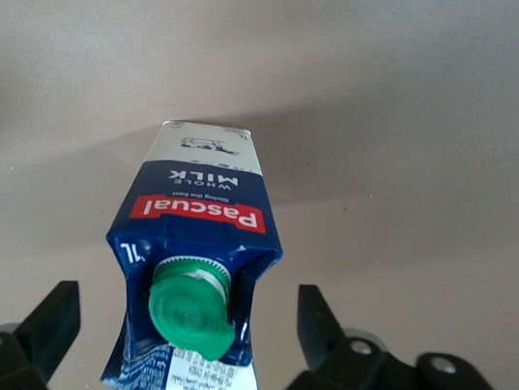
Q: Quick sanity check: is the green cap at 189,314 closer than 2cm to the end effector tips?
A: nope
